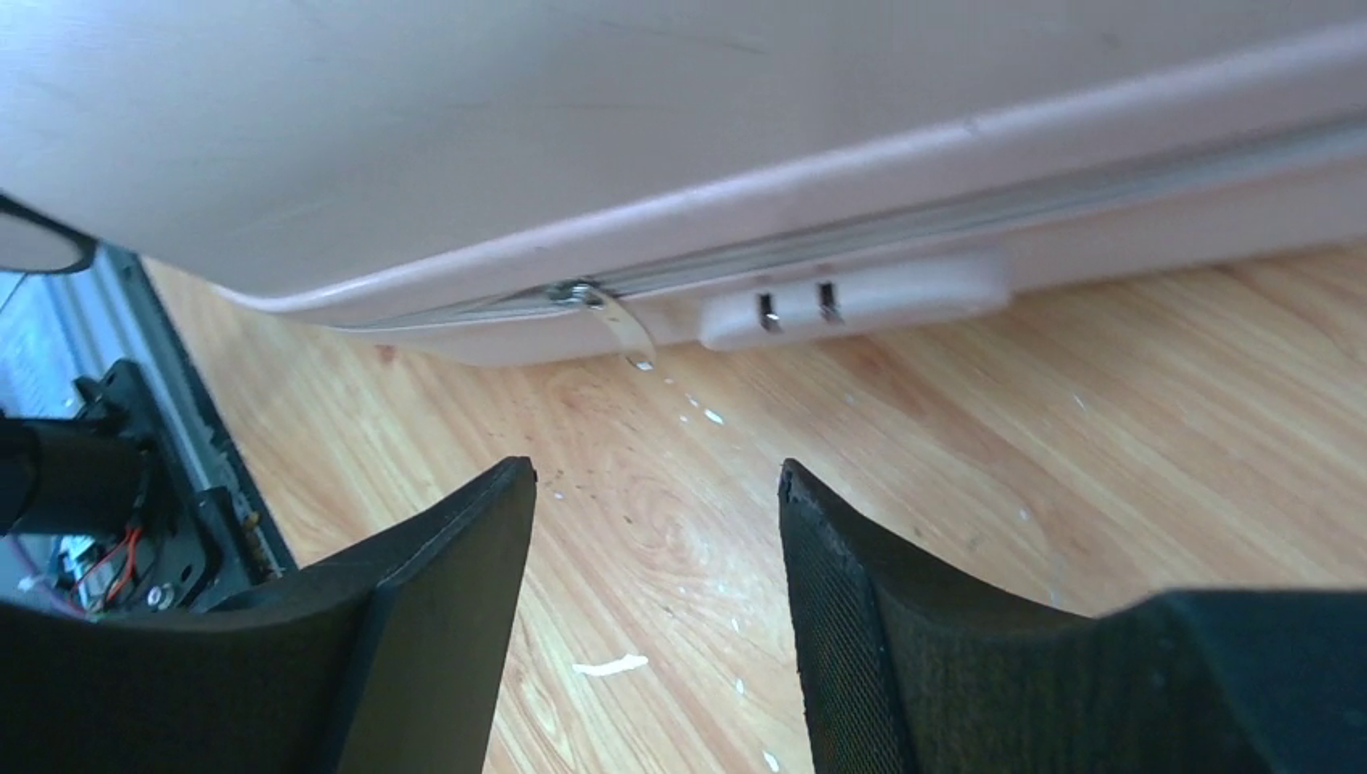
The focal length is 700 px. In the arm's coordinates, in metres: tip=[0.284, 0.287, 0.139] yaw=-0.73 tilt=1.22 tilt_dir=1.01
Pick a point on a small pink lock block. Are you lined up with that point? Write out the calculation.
Small pink lock block: at (855, 299)
Where the gripper would land if lowered vertically: (799, 531)
Gap right in the picture ≈ 0.042 m
Gap up in the picture ≈ 0.046 m
Picture right, in the arm's axes = (cos(yaw), sin(yaw)) = (cos(-0.73), sin(-0.73)) = (0.745, -0.667)
Picture up, in the arm's axes = (-sin(yaw), cos(yaw)) = (0.667, 0.745)
Move = gap right × picture right + gap up × picture up = 0.042 × (0.745, -0.667) + 0.046 × (0.667, 0.745) = (0.062, 0.006) m
Goal = tip + move = (0.284, 0.287) + (0.062, 0.006) = (0.346, 0.293) m
Length of the move = √(0.062² + 0.006²) = 0.062 m
Lined up (within 0.02 m)? 0.062 ≥ 0.02, so no
